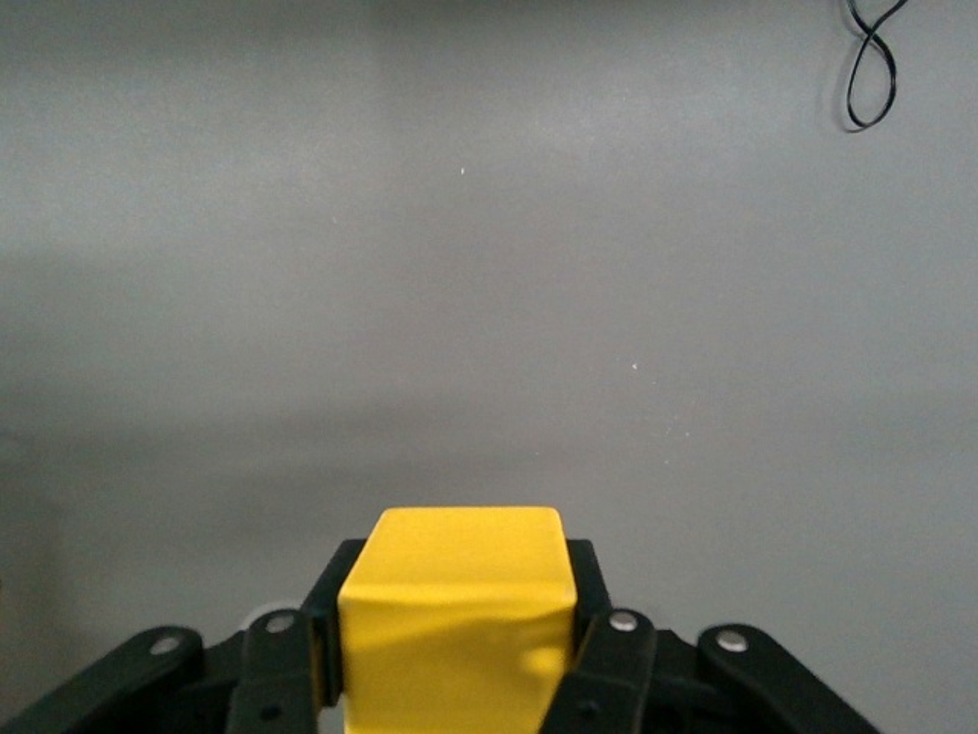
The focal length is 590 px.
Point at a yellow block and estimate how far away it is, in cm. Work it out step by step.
Pixel: (460, 595)
Opposite edges: (341, 620), (572, 620)
Span in pixels = 572 − 341 = 231 px
Physical span ≈ 4.7 cm
Distance from the camera = focal length × physical span ÷ span in pixels = 590 × 4.7 ÷ 231 = 12.0 cm
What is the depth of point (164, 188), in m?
0.52
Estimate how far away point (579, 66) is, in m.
0.49
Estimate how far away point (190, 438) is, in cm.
57.6
